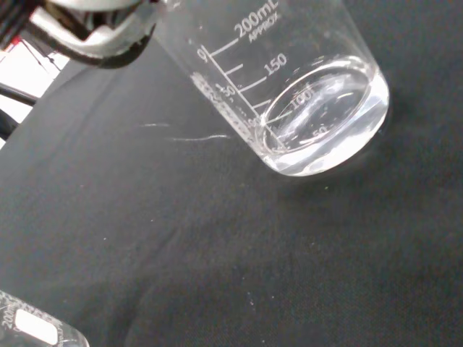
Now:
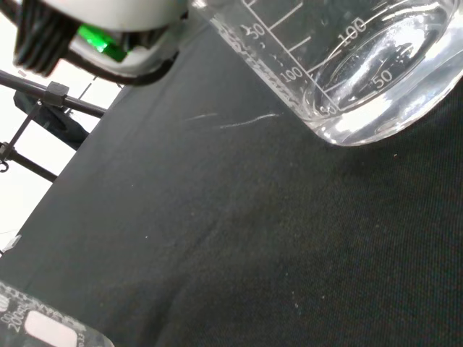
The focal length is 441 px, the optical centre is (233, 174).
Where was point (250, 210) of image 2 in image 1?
[208, 222]
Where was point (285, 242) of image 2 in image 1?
[240, 252]
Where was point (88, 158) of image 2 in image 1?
[23, 152]
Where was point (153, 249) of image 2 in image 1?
[114, 251]
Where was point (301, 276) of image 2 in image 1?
[254, 281]
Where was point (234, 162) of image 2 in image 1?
[190, 176]
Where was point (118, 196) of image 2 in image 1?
[66, 195]
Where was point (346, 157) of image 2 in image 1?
[289, 184]
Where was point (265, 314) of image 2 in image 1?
[225, 310]
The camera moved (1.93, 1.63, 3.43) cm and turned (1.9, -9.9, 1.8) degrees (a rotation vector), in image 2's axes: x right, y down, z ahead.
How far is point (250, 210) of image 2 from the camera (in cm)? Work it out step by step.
Match in image 1: (208, 222)
Lens distortion: small
Corrected for the turn = (208, 222) rotated by (-1.9, 9.9, -1.8) degrees = (286, 237)
Parallax in x = 286 - 250 = 36 px
Pixels from centre = 286 - 233 = 53 px
Depth = (focal length * move right - pixels from centre * move ahead) / parallax = (441 * 1.93 - 53 * 3.43) / 36 = (851.13 - 181.79) / 36 = 669.34 / 36 = 18.6 cm
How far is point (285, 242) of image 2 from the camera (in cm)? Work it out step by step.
Match in image 1: (240, 252)
Lens distortion: small
Corrected for the turn = (240, 252) rotated by (-1.9, 9.9, -1.8) degrees = (320, 267)
Parallax in x = 320 - 285 = 35 px
Pixels from centre = 320 - 233 = 87 px
Depth = (focal length * move right - pixels from centre * move ahead) / parallax = (441 * 1.93 - 87 * 3.43) / 35 = (851.13 - 298.41) / 35 = 552.72 / 35 = 15.8 cm
